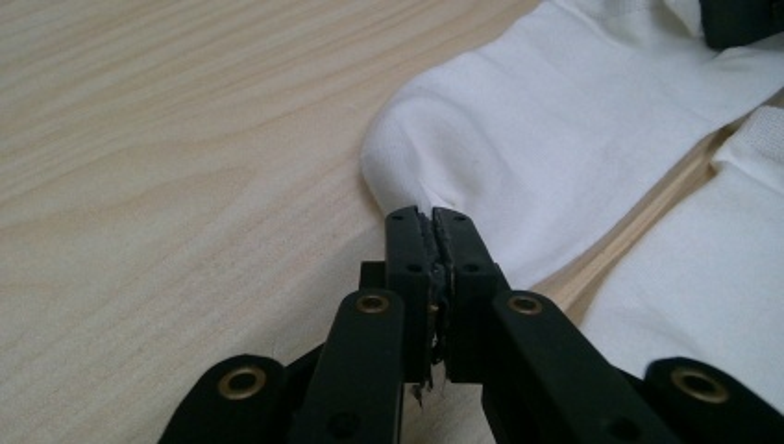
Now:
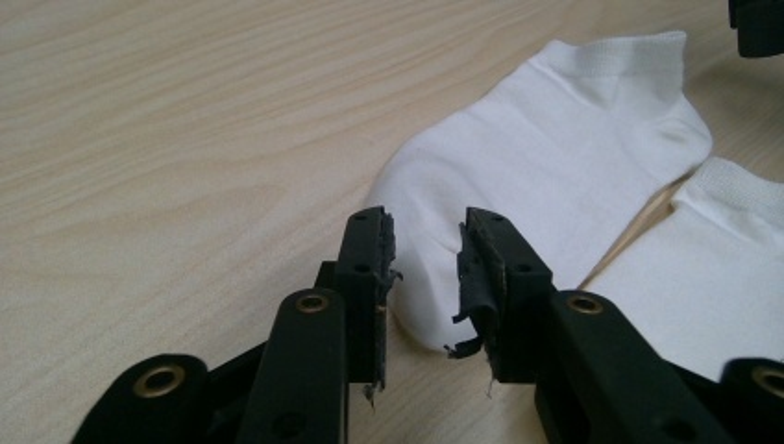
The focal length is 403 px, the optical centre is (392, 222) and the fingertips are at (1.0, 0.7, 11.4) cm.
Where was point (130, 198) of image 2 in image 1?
[74, 192]
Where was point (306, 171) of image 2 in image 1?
[278, 149]
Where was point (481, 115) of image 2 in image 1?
[493, 57]
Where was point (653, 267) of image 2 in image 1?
[693, 241]
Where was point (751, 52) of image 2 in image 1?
out of view
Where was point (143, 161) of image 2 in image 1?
[89, 148]
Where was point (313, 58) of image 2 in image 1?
[286, 18]
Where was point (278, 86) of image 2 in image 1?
[246, 52]
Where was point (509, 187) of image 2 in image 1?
[520, 136]
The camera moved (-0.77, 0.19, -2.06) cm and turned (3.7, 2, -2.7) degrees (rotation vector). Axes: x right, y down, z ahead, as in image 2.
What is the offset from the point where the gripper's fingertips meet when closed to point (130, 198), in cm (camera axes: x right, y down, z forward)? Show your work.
Same point in image 1: (74, 192)
Lens distortion: small
Corrected for the turn = (74, 192) rotated by (-3.7, -2, 2.7) degrees = (53, 202)
Parallax in x = 53 - 130 = -77 px
Pixels from centre = 53 - 392 = -339 px
Depth = (focal length × move right - pixels from centre × move ahead) / parallax = (403 × (-0.77) - (-339) × (-2.06)) / (-77) = (-310.31 - 698.34) / (-77) = -1008.65 / (-77) = 13.1 cm
Right of the camera = (x - centre x) × depth / focal length = (130 - 392) × 13.1 / 403 = -8.5 cm
Down from the camera = (y - centre y) × depth / focal length = (198 - 222) × 13.1 / 403 = -0.8 cm
Offset = (right, down, depth) - fingertips = (-8.5, -0.8, 13.1) - (1.0, 0.7, 11.4) = (-9.5, -1.5, 1.7) cm
Would closing now pinch that exact spot? no
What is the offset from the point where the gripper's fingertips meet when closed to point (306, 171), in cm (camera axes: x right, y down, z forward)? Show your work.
Same point in image 1: (278, 149)
Lens distortion: small
Corrected for the turn = (278, 149) rotated by (-3.7, -2, 2.7) degrees = (267, 169)
Parallax in x = 267 - 306 = -39 px
Pixels from centre = 267 - 392 = -125 px
Depth = (focal length × move right - pixels from centre × move ahead) / parallax = (403 × (-0.77) - (-125) × (-2.06)) / (-39) = (-310.31 - 257.5) / (-39) = -567.81 / (-39) = 14.6 cm
Right of the camera = (x - centre x) × depth / focal length = (306 - 392) × 14.6 / 403 = -3.1 cm
Down from the camera = (y - centre y) × depth / focal length = (171 - 222) × 14.6 / 403 = -1.8 cm
Offset = (right, down, depth) - fingertips = (-3.1, -1.8, 14.6) - (1.0, 0.7, 11.4) = (-4.1, -2.5, 3.2) cm
Would closing now pinch that exact spot? no
